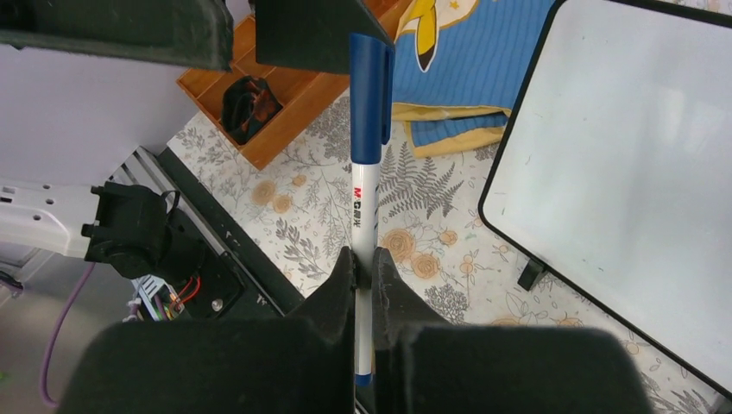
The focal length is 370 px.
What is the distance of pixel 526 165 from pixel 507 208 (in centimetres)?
4.7

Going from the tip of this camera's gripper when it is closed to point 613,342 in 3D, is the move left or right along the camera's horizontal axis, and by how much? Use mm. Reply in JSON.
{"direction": "right", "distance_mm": 23}

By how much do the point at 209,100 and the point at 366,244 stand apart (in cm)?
57.0

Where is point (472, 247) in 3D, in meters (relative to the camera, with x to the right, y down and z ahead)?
(0.107, 0.038, 0.387)

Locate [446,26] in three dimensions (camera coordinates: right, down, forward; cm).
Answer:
(10.8, -26.0, 52.2)

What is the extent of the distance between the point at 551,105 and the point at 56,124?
0.69 metres

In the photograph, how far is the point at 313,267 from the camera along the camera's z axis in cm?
44.0

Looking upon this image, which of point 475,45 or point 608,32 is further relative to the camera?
point 475,45

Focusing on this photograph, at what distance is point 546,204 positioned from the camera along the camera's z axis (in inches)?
12.36

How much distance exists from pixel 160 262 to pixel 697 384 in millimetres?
521

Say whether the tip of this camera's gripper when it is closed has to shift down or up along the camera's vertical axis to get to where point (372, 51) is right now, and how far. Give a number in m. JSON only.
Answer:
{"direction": "up", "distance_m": 0.069}

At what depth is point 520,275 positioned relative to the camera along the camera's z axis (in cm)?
36.0

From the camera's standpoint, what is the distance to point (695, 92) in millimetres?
215

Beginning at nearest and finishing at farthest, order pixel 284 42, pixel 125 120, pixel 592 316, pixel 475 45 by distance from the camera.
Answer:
pixel 284 42 → pixel 592 316 → pixel 475 45 → pixel 125 120

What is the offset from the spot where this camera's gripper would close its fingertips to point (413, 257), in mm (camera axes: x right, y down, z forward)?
(48, 32, 255)

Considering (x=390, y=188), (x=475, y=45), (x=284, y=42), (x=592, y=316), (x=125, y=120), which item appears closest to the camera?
(x=284, y=42)

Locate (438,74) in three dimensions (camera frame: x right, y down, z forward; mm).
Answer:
(89, -178, 484)

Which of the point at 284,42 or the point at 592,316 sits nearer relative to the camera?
the point at 284,42

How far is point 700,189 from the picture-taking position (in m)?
0.23

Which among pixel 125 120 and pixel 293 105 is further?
pixel 125 120

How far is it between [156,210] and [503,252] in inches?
14.85

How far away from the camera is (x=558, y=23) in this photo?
26.0 cm

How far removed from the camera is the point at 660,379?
29.0cm

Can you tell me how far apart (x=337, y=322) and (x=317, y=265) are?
1.215ft

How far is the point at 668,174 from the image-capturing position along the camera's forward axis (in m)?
0.24

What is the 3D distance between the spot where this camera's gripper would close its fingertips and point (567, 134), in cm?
21.4

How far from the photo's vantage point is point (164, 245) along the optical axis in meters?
0.42
